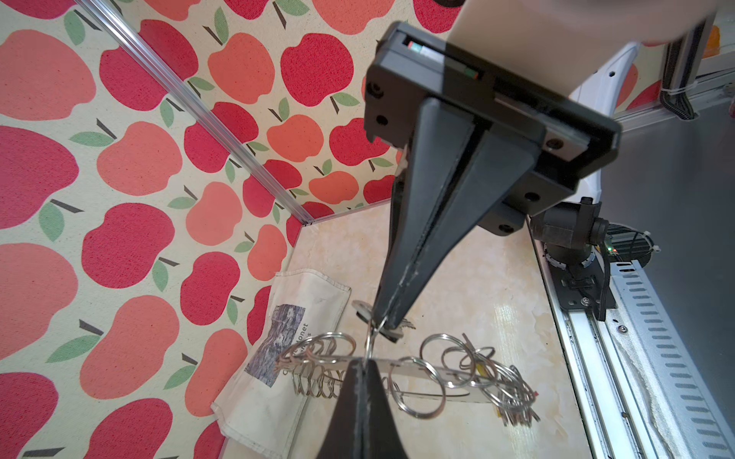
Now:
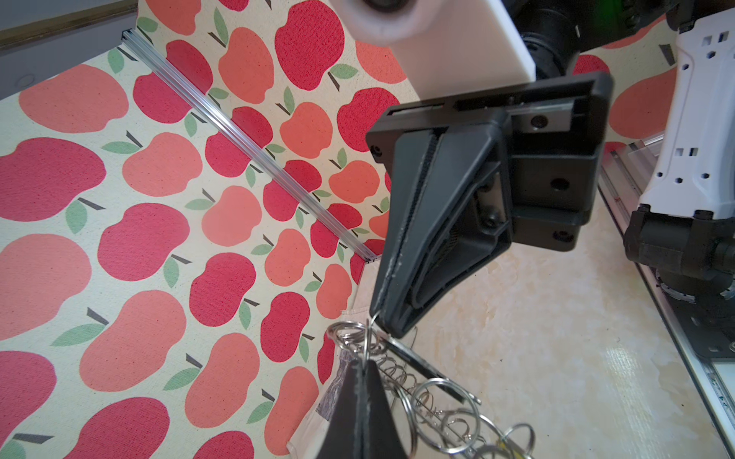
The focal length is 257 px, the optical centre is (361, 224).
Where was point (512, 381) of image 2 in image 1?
[430, 333]
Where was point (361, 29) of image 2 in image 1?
moved
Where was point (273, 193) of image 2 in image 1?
[197, 139]
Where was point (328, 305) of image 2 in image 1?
[261, 267]
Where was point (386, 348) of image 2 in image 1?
moved
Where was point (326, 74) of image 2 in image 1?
[271, 3]
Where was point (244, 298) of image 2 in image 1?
[158, 257]
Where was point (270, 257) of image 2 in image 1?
[193, 212]
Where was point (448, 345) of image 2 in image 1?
hidden
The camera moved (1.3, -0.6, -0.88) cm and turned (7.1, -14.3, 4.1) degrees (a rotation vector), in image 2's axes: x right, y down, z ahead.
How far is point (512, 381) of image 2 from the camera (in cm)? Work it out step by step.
Same point in image 1: (430, 333)
Lens distortion: small, but non-square pixels can throw off triangulation
Estimated depth ≈ 44.5 cm
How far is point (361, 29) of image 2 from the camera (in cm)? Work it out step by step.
Same point in image 1: it moved, so can't triangulate
Estimated depth ≈ 9.1 cm
